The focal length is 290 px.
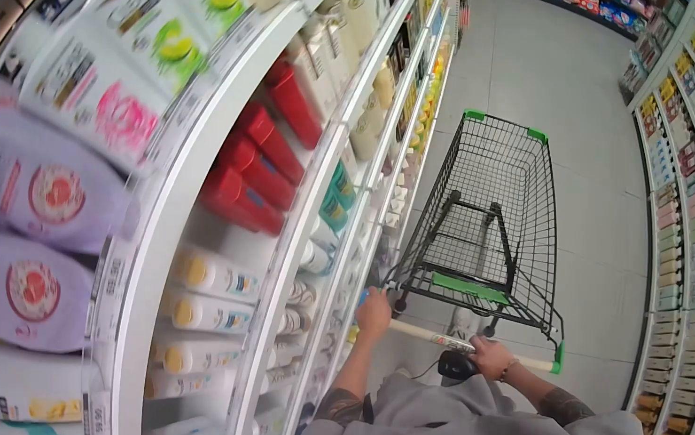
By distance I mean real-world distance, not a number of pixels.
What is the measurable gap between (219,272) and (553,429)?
1.573 ft

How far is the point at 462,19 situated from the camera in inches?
70.52

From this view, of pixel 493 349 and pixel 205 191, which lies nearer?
pixel 205 191

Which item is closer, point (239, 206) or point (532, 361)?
point (239, 206)

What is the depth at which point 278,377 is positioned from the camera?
628 millimetres

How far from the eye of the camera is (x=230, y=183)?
0.37 metres

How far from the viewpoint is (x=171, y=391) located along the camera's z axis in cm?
32.7

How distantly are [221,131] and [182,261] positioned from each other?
183 mm

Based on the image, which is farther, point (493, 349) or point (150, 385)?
point (493, 349)

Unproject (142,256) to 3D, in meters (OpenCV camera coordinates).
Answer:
(-0.190, 0.031, 0.217)

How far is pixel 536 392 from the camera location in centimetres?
39.5

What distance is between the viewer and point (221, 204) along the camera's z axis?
0.38 m

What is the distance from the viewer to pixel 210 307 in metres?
0.35

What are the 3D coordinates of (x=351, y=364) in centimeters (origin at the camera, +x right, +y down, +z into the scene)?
(0.4, 28.0, 51.0)

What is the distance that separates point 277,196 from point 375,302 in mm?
330

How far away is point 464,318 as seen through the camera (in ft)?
4.39

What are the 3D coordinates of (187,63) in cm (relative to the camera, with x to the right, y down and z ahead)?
(-16.6, -15.9, 23.3)

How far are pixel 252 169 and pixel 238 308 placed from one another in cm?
21.1

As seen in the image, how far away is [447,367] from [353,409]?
271mm

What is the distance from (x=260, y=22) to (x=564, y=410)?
0.72 meters

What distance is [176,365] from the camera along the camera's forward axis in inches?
11.64
